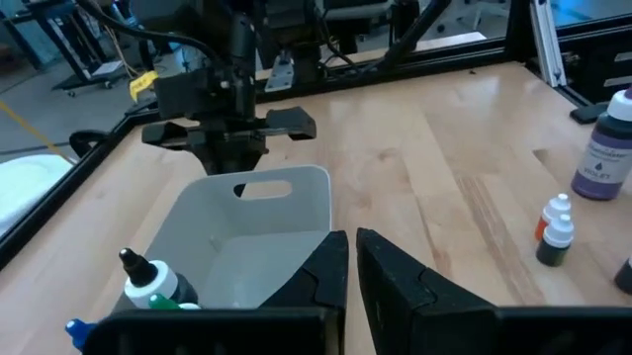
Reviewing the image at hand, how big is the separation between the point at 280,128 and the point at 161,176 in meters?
0.270

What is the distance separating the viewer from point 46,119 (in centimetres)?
341.5

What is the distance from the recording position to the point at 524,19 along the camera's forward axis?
0.501 m

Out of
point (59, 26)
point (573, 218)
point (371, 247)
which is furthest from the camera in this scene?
point (59, 26)

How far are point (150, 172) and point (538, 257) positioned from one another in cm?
50.0

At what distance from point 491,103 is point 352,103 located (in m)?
0.207

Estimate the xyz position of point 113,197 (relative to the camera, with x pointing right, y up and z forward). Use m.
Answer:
(-0.291, -0.029, 0.459)

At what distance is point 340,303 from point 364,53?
662mm

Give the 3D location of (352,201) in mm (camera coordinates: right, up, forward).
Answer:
(41, -26, 356)

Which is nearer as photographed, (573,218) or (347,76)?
(573,218)

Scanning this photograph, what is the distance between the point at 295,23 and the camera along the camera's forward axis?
0.507m

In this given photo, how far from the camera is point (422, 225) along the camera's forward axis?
0.309 m

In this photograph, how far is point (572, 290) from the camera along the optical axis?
235mm

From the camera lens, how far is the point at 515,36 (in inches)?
20.40

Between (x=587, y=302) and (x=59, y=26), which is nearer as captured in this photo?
(x=587, y=302)

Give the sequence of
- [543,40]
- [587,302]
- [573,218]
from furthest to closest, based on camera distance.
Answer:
[543,40] > [573,218] > [587,302]

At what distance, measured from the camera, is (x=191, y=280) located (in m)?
0.285

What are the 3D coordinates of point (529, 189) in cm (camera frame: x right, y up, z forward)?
(21.4, -1.2, 31.7)

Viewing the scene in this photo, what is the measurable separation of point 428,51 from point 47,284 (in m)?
0.662

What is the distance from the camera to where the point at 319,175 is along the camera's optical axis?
277mm

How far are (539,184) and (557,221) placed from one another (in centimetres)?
10.1

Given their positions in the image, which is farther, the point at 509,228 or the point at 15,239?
the point at 15,239

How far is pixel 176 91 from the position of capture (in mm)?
269
